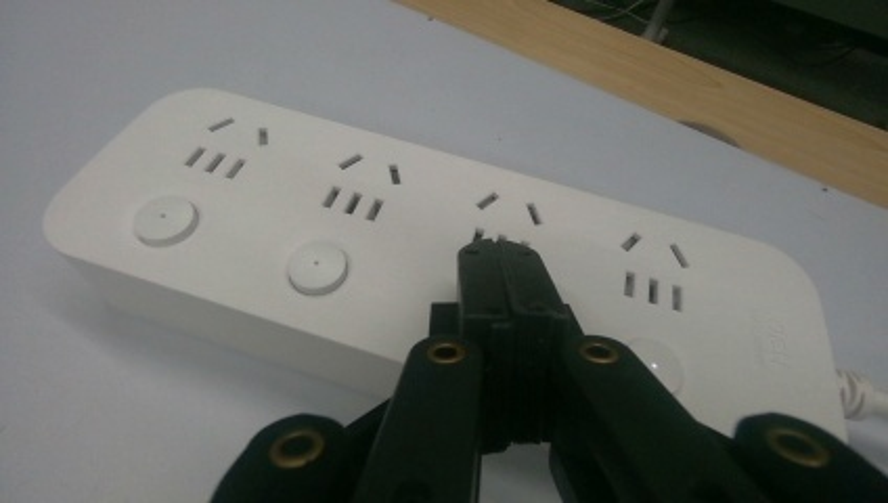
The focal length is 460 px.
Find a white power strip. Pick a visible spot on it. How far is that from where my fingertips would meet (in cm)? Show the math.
Where the fingertips would meet: pixel (479, 277), depth ≈ 11.2 cm
White power strip: pixel (260, 225), depth ≈ 11.9 cm
Forward = object depth - fingertip depth = 11.9 - 11.2 = 0.7 cm
Right of the fingertips ≈ -5.7 cm
Down from the fingertips ≈ -1.3 cm
Distance = √(forward² + right² + down²) = √(0.7² + (-5.7)² + (-1.3)²) = 5.9 cm
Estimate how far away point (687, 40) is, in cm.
155.6
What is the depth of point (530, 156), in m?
0.187
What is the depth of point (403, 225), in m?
0.123
